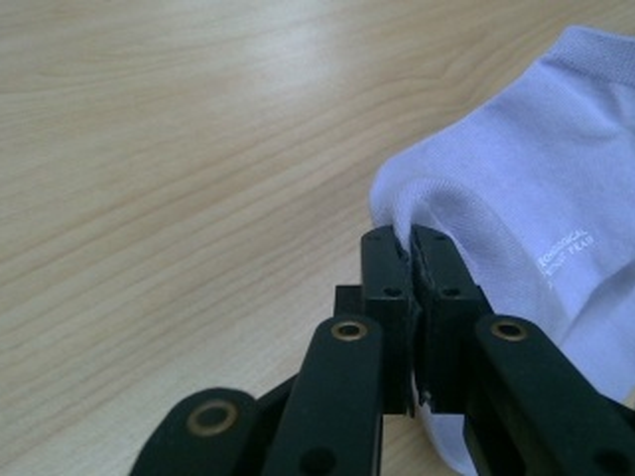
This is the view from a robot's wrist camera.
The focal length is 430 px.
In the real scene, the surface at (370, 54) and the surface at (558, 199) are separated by 16.1 centimeters, point to point.
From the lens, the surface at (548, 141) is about 15.5 centimeters away.
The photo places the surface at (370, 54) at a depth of 26.5 centimeters.
